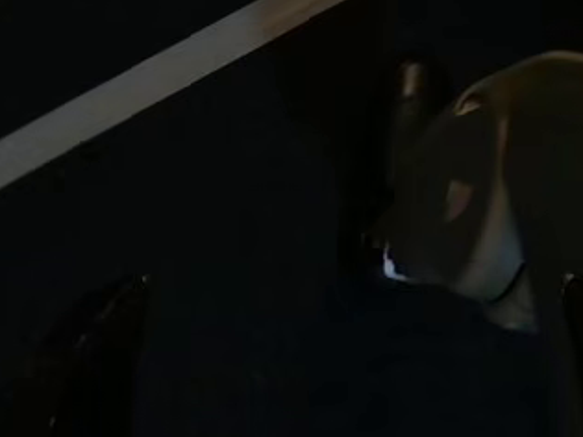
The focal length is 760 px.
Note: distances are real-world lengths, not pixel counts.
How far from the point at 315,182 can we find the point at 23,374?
1.761 ft

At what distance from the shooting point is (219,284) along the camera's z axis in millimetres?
626

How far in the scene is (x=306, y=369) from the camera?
2.118ft

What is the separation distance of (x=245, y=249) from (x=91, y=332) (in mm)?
533

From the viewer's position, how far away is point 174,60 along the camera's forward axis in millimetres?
588

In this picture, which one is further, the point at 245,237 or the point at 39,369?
the point at 245,237

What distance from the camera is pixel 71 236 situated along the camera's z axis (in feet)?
2.018

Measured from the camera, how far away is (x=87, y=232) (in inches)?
24.21

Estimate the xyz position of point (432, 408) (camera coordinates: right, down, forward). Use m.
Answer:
(0.127, 0.171, 0.664)

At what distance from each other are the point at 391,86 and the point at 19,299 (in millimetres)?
354

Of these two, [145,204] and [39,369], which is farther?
[145,204]

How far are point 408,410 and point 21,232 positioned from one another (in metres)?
0.366

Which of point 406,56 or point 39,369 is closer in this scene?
point 39,369

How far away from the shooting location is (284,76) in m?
0.596

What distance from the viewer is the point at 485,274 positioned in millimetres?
302

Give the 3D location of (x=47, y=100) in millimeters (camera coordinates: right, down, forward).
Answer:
(-192, -92, 591)

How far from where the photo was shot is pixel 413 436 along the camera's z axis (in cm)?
66.7

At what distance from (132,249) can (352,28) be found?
25.3cm

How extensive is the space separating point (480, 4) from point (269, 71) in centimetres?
17.8

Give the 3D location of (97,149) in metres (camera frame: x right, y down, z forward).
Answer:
(-0.155, -0.055, 0.600)

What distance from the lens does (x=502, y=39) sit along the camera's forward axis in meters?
0.600
